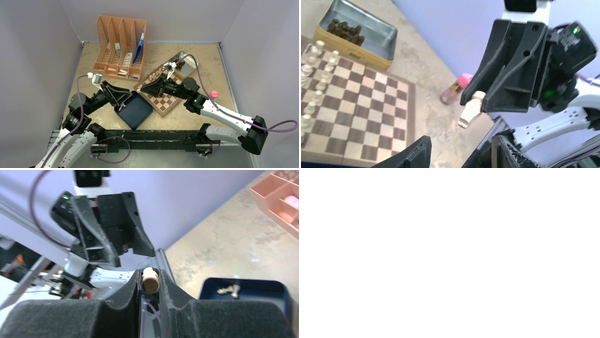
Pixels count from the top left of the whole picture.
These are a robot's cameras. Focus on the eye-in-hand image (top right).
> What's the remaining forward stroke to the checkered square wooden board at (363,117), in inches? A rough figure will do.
8 inches
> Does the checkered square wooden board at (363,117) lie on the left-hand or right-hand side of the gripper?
left
